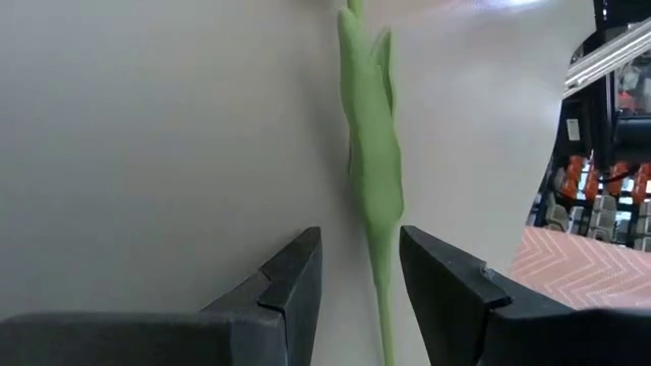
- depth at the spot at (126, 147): 0.070 meters.
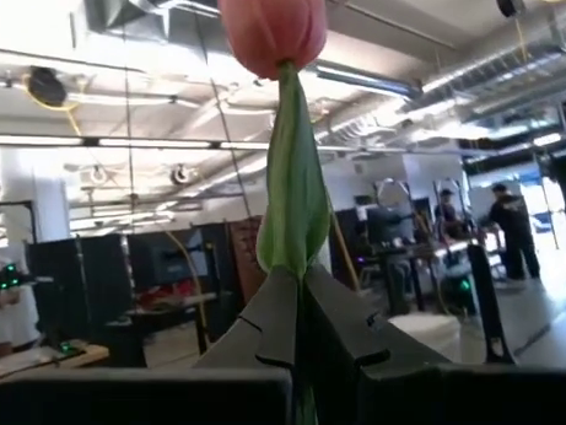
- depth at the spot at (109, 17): 2.269 meters.
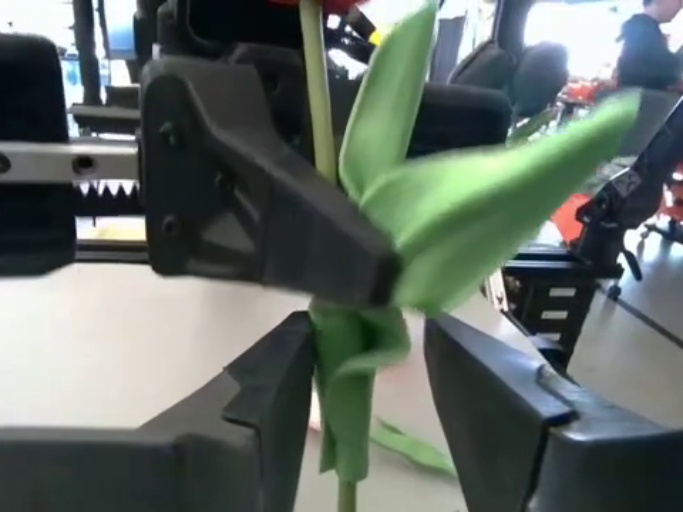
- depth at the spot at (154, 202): 0.120 meters.
